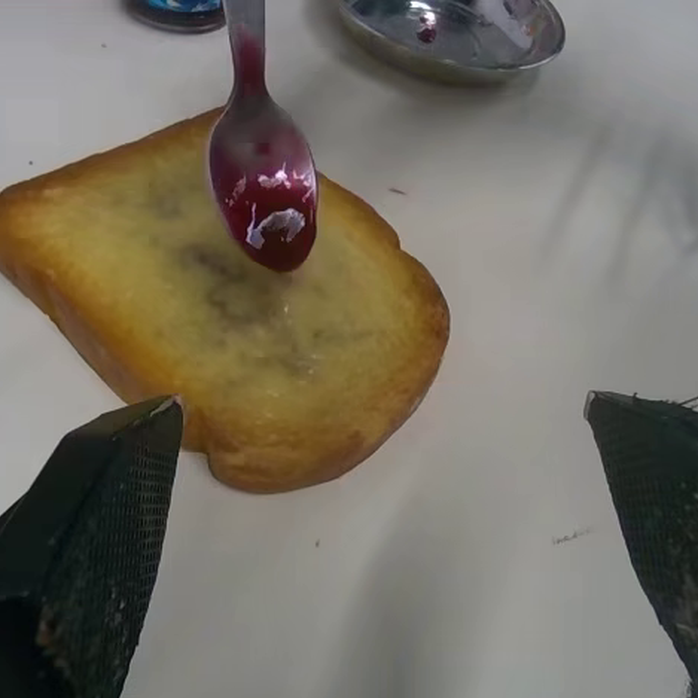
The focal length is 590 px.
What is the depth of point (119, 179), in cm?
19.7
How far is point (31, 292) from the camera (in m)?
0.176
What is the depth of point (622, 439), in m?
0.090
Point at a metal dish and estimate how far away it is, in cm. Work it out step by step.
Position in the image: (447, 40)
Edge pixels: (360, 41), (563, 41)
Size in the image = 563 - 360 = 203 px
Real size: about 11.2 cm
Distance = focal length * real size / size in the image = 590 * 11.2 / 203 = 32.6 cm
